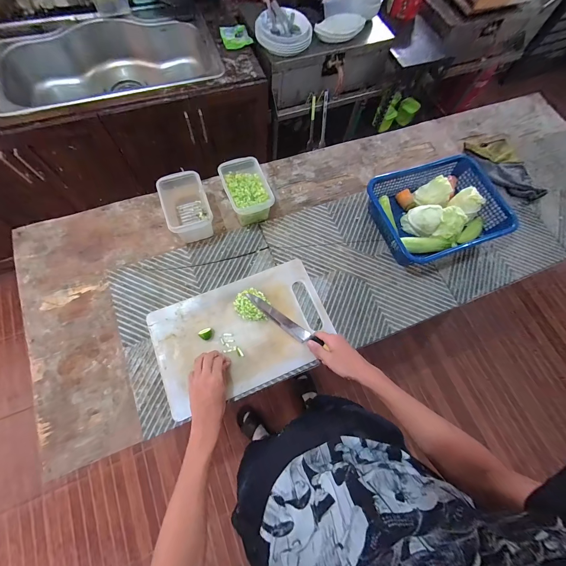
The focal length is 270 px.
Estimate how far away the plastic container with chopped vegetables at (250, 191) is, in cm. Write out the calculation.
Edge pixels: (234, 159), (262, 221)
Physical size: about 17.9 cm
Size in pixels = sqrt((262 - 234)^2 + (221 - 159)^2) = 68 px
Depth = focal length * physical size / size in pixels = 270 * 17.9 / 68 = 71.1 cm
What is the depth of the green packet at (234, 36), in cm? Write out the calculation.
Edge pixels: (220, 37), (252, 38)
Physical size: about 13.0 cm
Size in pixels = sqrt((252 - 220)^2 + (38 - 37)^2) = 32 px
Depth = focal length * physical size / size in pixels = 270 * 13.0 / 32 = 109.7 cm
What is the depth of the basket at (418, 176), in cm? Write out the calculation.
Edge pixels: (378, 230), (496, 187)
Physical size: about 33.8 cm
Size in pixels = sqrt((496 - 378)^2 + (230 - 187)^2) = 126 px
Depth = focal length * physical size / size in pixels = 270 * 33.8 / 126 = 72.4 cm
